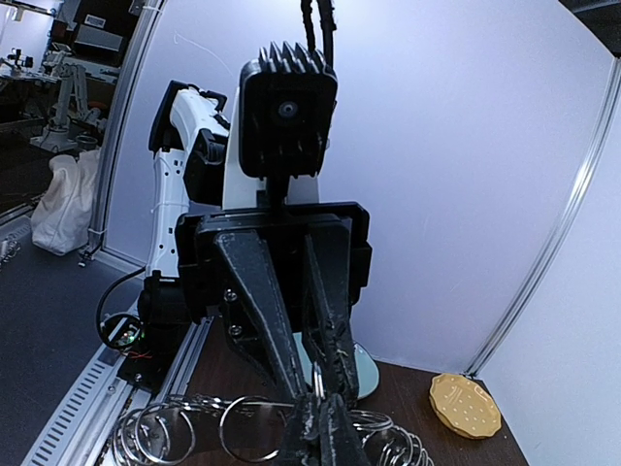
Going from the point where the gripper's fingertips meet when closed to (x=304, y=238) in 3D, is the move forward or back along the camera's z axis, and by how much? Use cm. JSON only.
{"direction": "forward", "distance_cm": 4.9}

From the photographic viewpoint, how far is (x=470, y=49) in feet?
1.752

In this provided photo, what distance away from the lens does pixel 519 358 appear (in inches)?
26.12

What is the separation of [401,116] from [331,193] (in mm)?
201

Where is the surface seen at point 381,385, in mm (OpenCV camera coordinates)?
(137, 317, 613)

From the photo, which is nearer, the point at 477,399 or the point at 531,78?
the point at 531,78

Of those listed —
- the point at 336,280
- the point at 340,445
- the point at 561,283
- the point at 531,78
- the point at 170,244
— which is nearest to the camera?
the point at 340,445

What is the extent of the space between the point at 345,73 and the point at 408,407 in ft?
2.128

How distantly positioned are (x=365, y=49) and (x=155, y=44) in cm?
39.9

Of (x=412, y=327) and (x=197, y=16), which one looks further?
(x=412, y=327)

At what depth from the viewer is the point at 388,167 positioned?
2.030ft

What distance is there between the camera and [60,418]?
284 millimetres

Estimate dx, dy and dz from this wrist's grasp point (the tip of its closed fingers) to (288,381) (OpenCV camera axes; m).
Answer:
(-0.010, -0.004, 0.012)

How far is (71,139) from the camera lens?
3.130 feet

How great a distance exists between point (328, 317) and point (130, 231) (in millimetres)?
666

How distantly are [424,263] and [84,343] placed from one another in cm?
67.4

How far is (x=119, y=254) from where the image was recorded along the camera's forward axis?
649 millimetres

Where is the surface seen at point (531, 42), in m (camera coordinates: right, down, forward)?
(0.464, -0.403, 0.521)

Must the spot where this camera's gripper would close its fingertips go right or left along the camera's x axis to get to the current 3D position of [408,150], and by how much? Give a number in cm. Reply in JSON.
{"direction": "right", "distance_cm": 17.9}

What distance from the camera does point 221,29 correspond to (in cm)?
51.2

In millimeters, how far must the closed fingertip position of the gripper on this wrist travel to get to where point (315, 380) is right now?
10

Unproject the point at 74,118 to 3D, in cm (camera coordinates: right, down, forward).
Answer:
(-88.8, -41.1, 94.5)

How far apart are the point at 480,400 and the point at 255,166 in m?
0.773

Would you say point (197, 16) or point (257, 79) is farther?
point (197, 16)

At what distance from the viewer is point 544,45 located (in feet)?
1.706

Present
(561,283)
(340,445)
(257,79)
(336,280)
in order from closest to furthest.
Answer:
(340,445) → (257,79) → (336,280) → (561,283)

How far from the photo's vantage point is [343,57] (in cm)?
54.1
